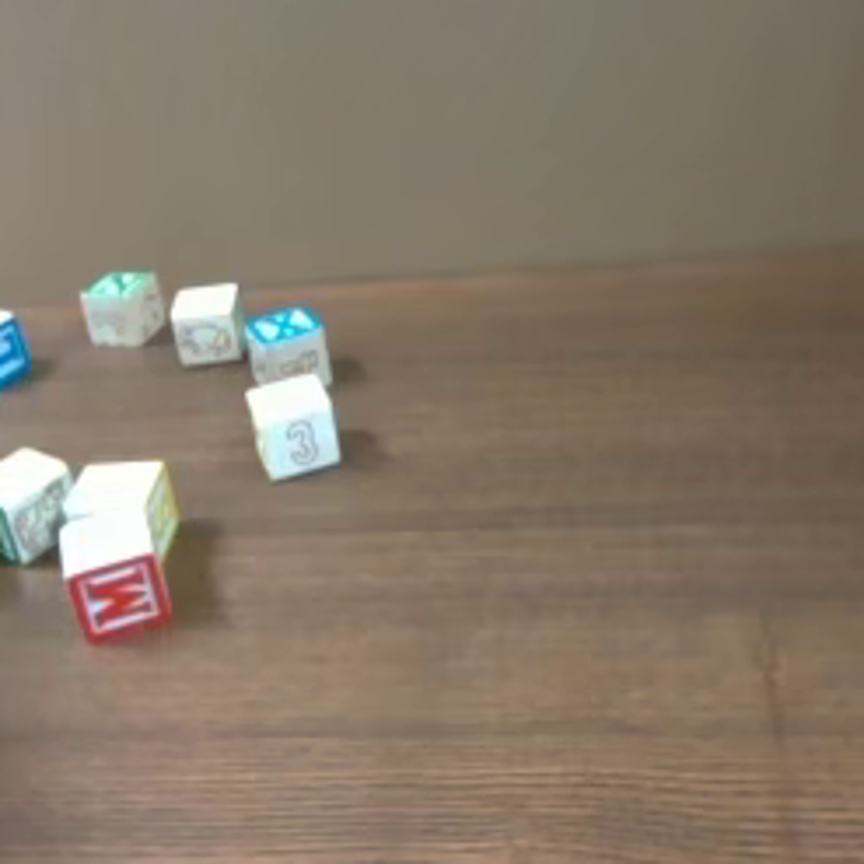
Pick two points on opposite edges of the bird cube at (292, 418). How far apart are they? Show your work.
Physical span ≈ 3.7 cm
Edge pixels: (284, 382), (304, 471)
Apparent span = sqrt((304 - 284)^2 + (471 - 382)^2) = 91 px
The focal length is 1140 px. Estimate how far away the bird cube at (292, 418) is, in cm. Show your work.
Depth = focal length * physical span / apparent span = 1140 * 3.7 / 91 = 46.4 cm
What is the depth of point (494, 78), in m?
0.591
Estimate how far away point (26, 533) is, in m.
0.424
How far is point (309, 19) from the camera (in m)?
0.580
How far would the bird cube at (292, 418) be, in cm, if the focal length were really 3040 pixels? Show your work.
Depth = focal length * physical span / apparent span = 3040 * 3.7 / 91 = 123.6 cm
